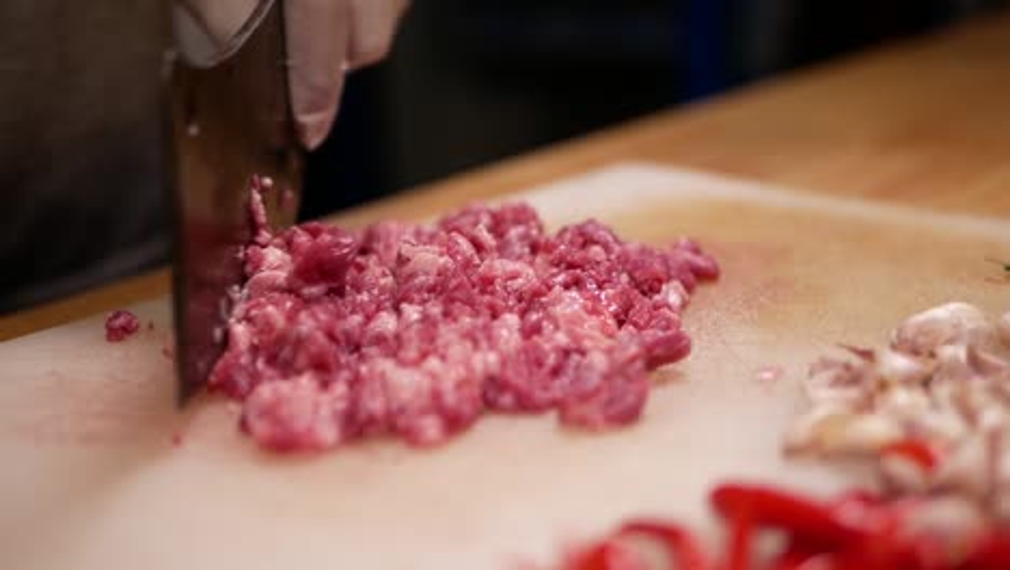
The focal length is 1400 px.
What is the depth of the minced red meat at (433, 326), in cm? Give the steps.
Edge pixels: (230, 320), (718, 275)
Physical size ≈ 11.9 cm
Size in pixels = √((718 − 230)² + (320 − 275)²) = 490 px
Distance = focal length × physical size / size in pixels = 1400 × 11.9 / 490 = 34.0 cm
